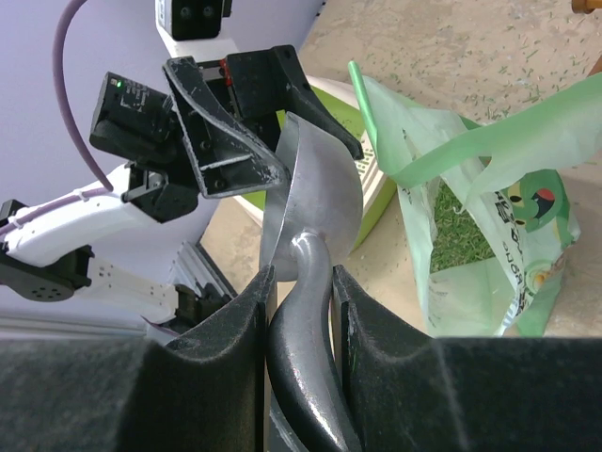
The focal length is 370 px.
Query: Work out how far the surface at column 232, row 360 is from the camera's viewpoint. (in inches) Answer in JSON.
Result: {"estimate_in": 2.4}
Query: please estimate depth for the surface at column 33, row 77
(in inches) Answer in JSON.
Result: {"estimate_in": 26.6}
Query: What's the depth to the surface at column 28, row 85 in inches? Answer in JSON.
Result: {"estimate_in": 26.6}
